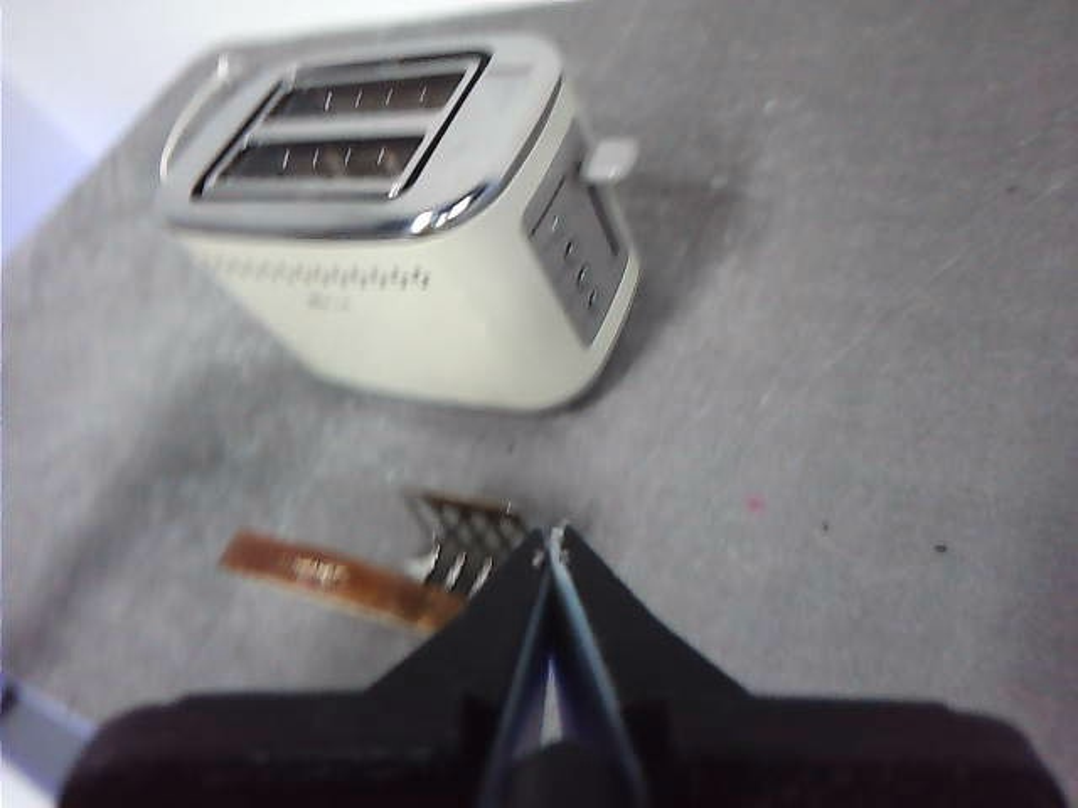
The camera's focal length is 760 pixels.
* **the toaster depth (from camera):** 358 mm
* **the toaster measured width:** 263 mm
